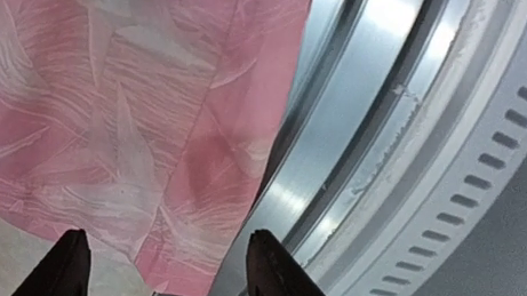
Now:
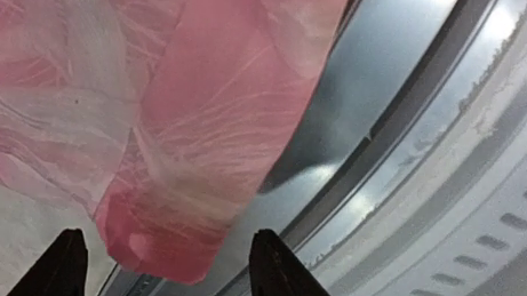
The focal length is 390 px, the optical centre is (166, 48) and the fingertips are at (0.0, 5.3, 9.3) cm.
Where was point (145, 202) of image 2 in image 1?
[169, 248]
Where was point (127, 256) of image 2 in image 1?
[158, 283]
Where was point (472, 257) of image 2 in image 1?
[409, 263]
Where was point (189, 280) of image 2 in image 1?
out of view
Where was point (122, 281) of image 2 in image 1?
out of view
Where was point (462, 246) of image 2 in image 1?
[399, 254]
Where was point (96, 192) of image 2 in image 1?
[135, 245]
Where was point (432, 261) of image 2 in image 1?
[381, 265]
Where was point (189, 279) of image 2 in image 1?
out of view
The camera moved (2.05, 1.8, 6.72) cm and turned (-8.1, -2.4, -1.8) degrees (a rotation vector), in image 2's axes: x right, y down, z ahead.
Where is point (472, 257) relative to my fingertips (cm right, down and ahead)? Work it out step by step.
In image 1: (409, 263)
Lens distortion: too large to triangulate
Depth ~ 9.4 cm
Right of the camera ~ 10.9 cm
Down from the camera ~ 7.4 cm
Offset = (right, down, depth) - fingertips = (10.9, 7.4, 9.4) - (0.0, 5.3, 9.3) = (10.9, 2.1, 0.1) cm
Is that point where the fingertips would close? no
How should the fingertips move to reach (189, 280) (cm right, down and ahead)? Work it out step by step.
In image 1: out of view, so can't triangulate
Depth ~ 11.1 cm
Right of the camera ~ 0.7 cm
Down from the camera ~ 7.5 cm
Offset = (right, down, depth) - fingertips = (0.7, 7.5, 11.1) - (0.0, 5.3, 9.3) = (0.7, 2.2, 1.8) cm
Is that point where the fingertips would close? no
